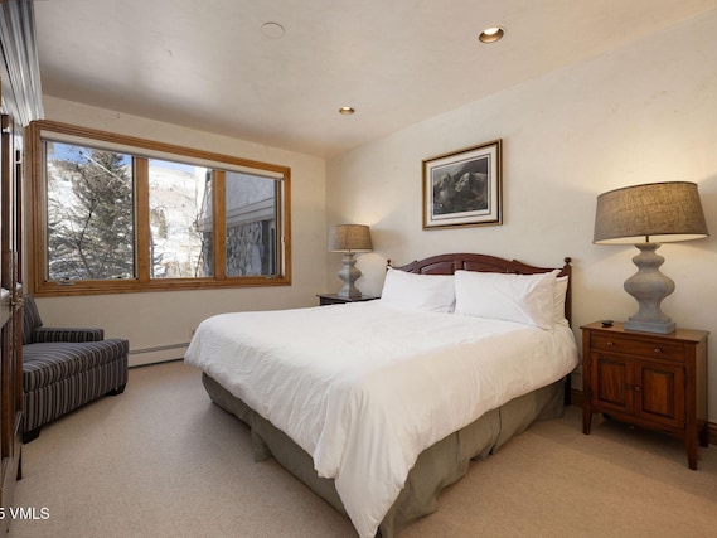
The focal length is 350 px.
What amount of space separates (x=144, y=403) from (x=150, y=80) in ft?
8.56

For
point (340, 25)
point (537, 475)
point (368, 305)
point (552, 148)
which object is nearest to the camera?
point (537, 475)

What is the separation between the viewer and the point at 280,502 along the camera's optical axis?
166 cm

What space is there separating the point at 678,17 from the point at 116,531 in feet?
13.3

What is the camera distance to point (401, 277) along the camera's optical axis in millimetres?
3535

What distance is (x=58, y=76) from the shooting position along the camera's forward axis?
2.83 meters

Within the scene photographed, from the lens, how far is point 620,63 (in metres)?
2.45

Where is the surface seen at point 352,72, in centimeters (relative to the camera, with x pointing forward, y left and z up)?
(279, 5, 155)

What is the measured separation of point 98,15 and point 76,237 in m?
2.14

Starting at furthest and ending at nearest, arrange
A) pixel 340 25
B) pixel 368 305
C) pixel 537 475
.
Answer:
1. pixel 368 305
2. pixel 340 25
3. pixel 537 475

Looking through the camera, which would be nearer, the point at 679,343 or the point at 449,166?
the point at 679,343

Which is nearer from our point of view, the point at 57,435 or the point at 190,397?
the point at 57,435

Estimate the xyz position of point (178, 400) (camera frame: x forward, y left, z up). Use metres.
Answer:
(2.87, 1.46, -1.06)

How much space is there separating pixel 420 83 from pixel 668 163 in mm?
1866

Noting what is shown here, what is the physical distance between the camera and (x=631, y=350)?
6.78 ft

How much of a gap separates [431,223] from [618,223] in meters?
1.84

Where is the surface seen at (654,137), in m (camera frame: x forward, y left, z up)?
(2.32, -1.97, 0.87)

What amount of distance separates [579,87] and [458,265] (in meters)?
1.68

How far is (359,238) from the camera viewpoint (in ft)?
13.8

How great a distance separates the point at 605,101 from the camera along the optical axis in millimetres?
2525

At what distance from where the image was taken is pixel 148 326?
3.77 m

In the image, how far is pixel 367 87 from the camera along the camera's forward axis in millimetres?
3029

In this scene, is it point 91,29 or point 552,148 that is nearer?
point 91,29
